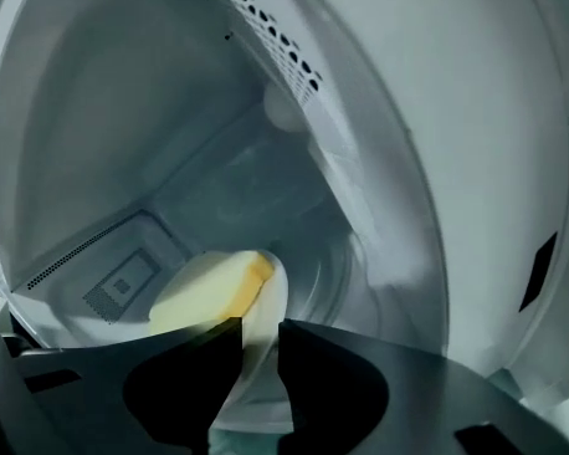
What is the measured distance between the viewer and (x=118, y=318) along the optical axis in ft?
0.644

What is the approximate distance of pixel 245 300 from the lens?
0.118 meters

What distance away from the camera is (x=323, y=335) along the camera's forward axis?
79 mm

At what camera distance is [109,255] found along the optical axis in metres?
0.227

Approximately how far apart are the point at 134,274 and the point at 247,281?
266 millimetres

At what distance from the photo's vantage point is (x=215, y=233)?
324mm

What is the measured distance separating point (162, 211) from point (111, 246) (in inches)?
4.81

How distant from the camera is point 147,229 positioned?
30.7 cm

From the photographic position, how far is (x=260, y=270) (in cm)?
12.4

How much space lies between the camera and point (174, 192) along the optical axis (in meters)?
0.312

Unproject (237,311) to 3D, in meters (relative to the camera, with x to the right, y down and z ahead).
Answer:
(-0.030, 0.056, 0.116)

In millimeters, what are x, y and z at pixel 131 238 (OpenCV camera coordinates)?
(-275, 20, 274)

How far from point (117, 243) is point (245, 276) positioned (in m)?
0.285

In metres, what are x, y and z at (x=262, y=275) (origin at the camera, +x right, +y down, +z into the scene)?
(-0.014, 0.033, 0.125)

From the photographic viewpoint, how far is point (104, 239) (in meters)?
0.228
